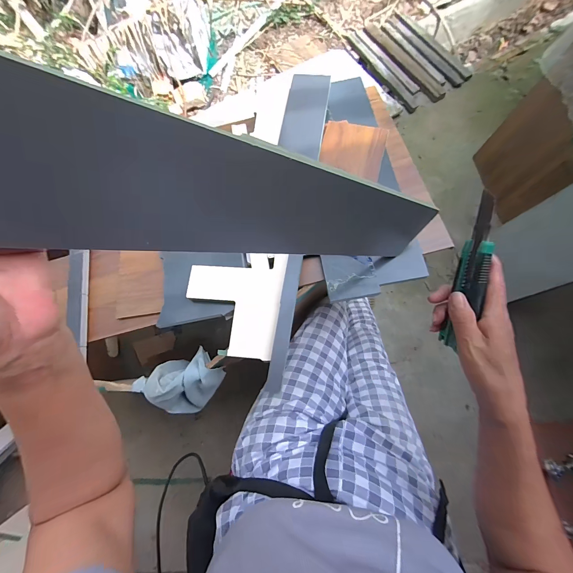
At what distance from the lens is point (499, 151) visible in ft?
3.976

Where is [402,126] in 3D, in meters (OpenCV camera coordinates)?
(0.615, -0.847, 1.461)

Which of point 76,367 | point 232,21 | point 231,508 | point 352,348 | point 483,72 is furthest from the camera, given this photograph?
point 232,21

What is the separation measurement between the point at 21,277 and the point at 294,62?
6.816 feet

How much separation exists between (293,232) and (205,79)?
1656 mm

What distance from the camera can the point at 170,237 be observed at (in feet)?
2.028

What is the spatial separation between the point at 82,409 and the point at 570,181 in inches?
54.33

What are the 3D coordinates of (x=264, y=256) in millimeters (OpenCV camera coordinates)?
(-42, -57, 535)

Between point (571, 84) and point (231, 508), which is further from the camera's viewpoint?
point (571, 84)

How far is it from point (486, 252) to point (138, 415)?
3.813 ft

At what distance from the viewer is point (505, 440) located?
278 millimetres

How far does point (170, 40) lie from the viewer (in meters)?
1.558

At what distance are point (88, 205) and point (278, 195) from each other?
36.9 centimetres

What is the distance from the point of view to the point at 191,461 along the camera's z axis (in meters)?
0.984

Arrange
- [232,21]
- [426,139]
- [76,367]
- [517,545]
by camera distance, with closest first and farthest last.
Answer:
[76,367] → [517,545] → [426,139] → [232,21]

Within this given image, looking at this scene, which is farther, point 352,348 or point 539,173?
point 539,173

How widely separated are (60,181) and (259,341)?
17.16 inches

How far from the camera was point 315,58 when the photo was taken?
1715mm

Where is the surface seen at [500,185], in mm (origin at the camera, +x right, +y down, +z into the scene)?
(940, -443, 1215)

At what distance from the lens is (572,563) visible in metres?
0.272

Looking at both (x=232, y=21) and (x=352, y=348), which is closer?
(x=352, y=348)

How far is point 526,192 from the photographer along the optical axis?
1090 millimetres

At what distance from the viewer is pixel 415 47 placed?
1617mm
